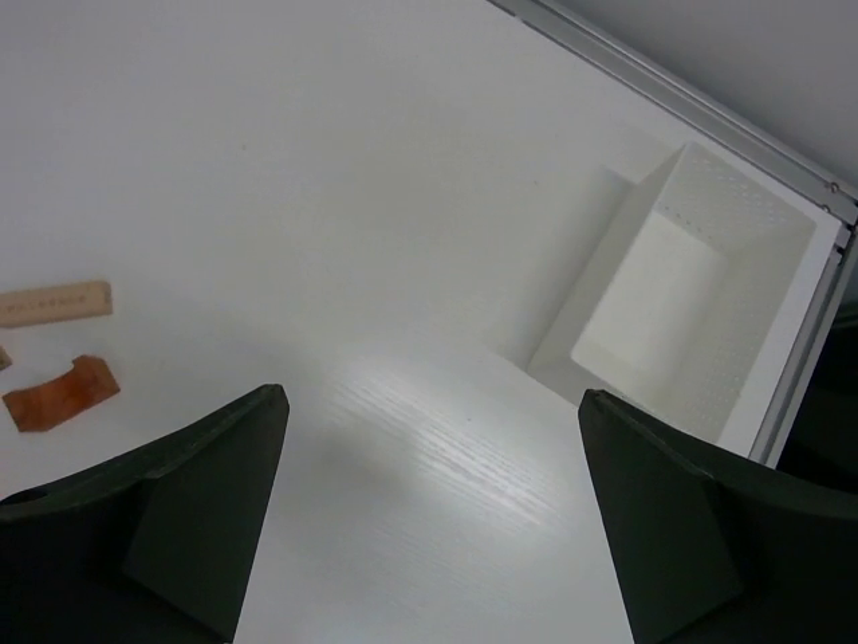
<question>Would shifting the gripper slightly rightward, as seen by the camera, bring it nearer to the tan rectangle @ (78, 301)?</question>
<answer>no</answer>
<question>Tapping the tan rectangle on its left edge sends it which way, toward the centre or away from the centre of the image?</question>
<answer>toward the centre</answer>
